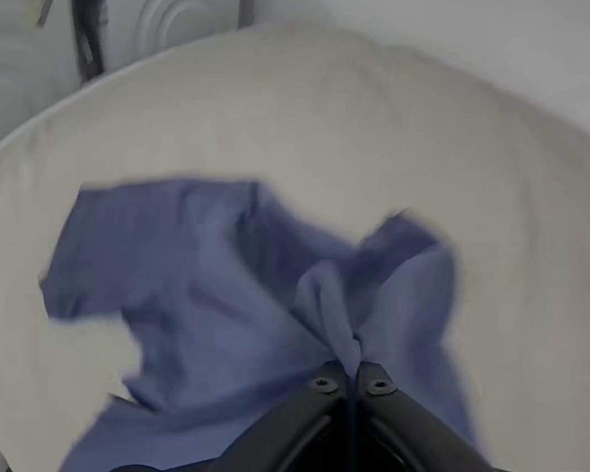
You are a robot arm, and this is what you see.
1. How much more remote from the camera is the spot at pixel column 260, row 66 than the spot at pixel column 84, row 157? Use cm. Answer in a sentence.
The spot at pixel column 260, row 66 is more remote from the camera than the spot at pixel column 84, row 157 by 22.4 cm.
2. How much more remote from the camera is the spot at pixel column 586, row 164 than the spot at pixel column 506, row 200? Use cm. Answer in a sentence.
The spot at pixel column 586, row 164 is more remote from the camera than the spot at pixel column 506, row 200 by 12.5 cm.
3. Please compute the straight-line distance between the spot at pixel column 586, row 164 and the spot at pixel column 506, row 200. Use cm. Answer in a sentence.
The straight-line distance between the spot at pixel column 586, row 164 and the spot at pixel column 506, row 200 is 40.5 cm.
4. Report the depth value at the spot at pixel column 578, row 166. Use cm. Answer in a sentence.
The camera is separated from the spot at pixel column 578, row 166 by 47.7 cm.
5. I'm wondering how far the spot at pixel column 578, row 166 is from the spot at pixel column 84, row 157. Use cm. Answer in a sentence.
A string stretched from the spot at pixel column 84, row 157 to the spot at pixel column 578, row 166 would measure 91.8 cm.
